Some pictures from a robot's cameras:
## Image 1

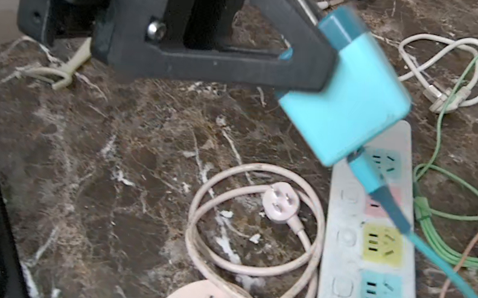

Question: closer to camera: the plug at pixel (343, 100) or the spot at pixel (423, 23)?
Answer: plug at pixel (343, 100)

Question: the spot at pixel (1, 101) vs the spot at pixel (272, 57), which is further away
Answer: spot at pixel (1, 101)

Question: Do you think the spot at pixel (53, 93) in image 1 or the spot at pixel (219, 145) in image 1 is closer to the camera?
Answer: spot at pixel (219, 145) in image 1

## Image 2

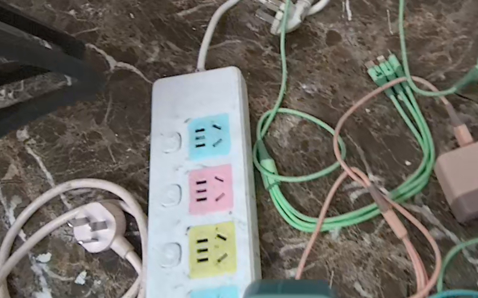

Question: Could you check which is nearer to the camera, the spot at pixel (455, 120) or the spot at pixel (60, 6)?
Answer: spot at pixel (455, 120)

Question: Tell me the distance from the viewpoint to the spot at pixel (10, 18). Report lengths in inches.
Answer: 11.1

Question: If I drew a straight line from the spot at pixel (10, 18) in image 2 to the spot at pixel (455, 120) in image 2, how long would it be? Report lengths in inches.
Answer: 12.7

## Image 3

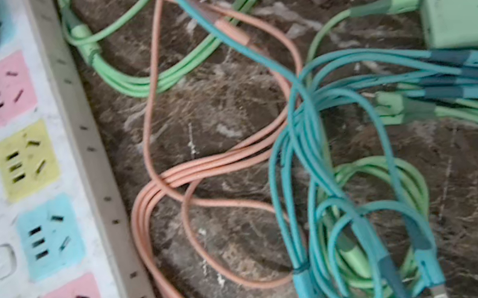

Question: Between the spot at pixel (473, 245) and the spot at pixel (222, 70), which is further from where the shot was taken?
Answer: spot at pixel (222, 70)

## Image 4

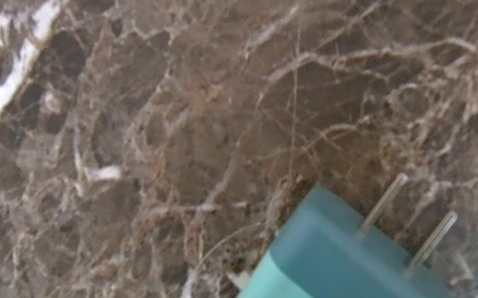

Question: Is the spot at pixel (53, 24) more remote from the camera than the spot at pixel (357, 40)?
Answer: Yes.

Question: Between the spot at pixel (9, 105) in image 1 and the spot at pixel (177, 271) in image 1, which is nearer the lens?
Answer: spot at pixel (177, 271) in image 1

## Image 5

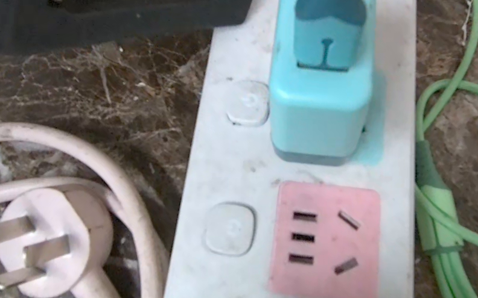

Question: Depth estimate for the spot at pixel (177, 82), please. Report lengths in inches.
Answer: 7.3

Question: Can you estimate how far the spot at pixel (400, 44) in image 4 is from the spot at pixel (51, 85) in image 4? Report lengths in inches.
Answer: 3.9

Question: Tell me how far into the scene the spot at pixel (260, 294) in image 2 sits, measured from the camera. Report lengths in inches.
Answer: 4.2

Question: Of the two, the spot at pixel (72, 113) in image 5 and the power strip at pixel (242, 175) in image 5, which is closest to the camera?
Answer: power strip at pixel (242, 175) in image 5

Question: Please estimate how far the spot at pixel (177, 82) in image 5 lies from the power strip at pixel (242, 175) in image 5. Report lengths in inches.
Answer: 2.6

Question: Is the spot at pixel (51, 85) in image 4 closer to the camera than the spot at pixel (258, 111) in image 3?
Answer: Yes.

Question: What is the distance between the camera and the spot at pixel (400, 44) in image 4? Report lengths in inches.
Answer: 3.8

